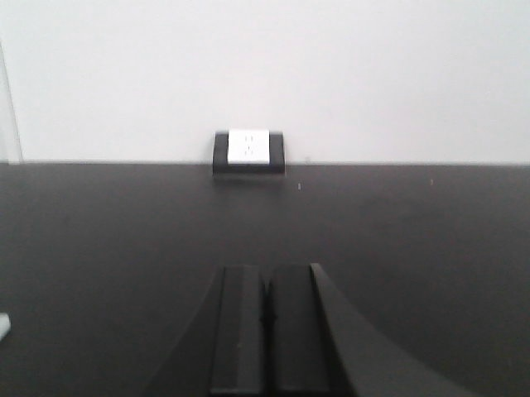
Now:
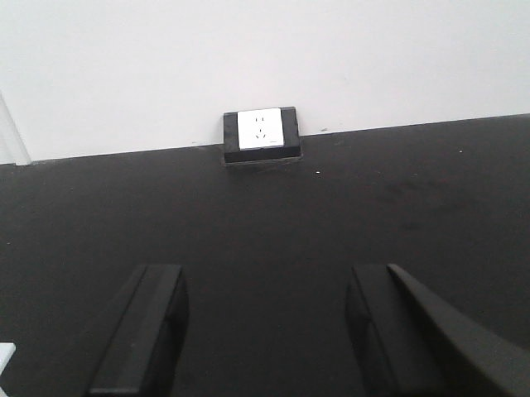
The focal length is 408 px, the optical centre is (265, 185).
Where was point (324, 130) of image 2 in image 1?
[308, 157]
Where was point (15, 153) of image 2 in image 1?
[9, 149]
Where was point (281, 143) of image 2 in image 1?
[267, 160]
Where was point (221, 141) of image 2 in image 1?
[211, 157]
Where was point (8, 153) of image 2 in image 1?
[4, 149]
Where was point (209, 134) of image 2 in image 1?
[200, 151]
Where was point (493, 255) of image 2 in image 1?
[462, 251]
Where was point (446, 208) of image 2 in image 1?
[419, 218]
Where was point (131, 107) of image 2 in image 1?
[130, 117]
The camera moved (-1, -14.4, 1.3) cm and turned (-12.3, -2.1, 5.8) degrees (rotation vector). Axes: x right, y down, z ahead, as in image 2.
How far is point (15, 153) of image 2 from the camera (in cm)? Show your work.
Match in image 1: (9, 149)
Lens distortion: small
With the camera's turn undone = (9, 149) rotated by (12.3, 2.1, -5.8) degrees = (14, 86)
Disparity in y = 86 - 153 = -67 px
Pixels from centre = 86 - 185 = -99 px
Depth = (focal length × move down - pixels from centre × move ahead) / disparity = (408 × (-14.4) - (-99) × 1.3) / (-67) = (-5875.2 - (-128.7)) / (-67) = -5746.5 / (-67) = 85.8 cm
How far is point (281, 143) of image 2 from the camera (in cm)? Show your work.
Match in image 1: (267, 160)
Lens distortion: small
With the camera's turn undone = (267, 160) rotated by (12.3, 2.1, -5.8) degrees = (275, 69)
Disparity in y = 69 - 143 = -74 px
Pixels from centre = 69 - 185 = -116 px
Depth = (focal length × move down - pixels from centre × move ahead) / disparity = (408 × (-14.4) - (-116) × 1.3) / (-74) = (-5875.2 - (-150.8)) / (-74) = -5724.4 / (-74) = 77.4 cm
